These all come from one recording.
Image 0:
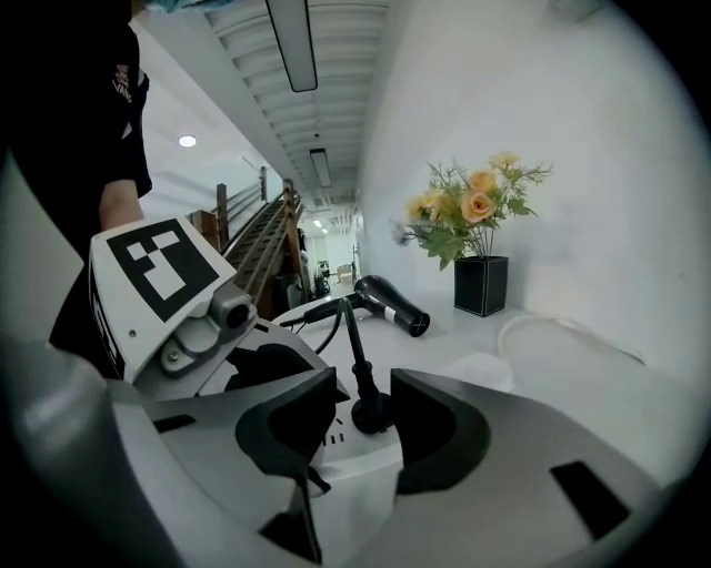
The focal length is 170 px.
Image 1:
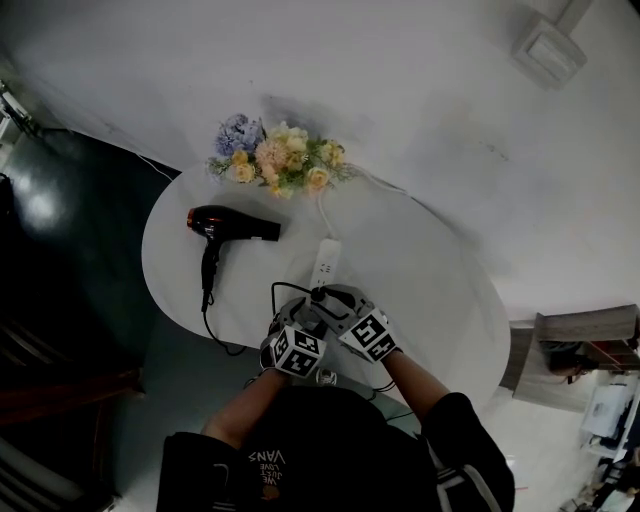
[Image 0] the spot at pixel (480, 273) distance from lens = 0.291 metres.
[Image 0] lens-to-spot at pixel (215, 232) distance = 0.924 metres.
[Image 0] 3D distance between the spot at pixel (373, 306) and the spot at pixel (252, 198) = 4.944 metres.
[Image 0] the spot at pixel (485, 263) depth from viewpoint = 0.277 metres.
